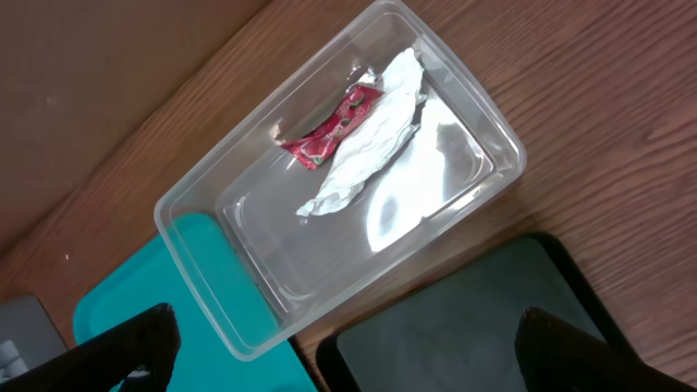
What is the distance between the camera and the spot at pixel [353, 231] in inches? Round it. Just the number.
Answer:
16
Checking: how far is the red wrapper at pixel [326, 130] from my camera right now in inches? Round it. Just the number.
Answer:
15
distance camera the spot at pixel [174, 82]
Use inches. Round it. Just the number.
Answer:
19
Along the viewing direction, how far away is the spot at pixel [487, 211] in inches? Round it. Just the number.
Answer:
14
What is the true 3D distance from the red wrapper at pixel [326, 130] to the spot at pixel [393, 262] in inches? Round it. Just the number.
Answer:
6
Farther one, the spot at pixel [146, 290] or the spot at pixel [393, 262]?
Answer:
spot at pixel [146, 290]
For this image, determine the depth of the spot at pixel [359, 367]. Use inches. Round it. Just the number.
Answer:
16
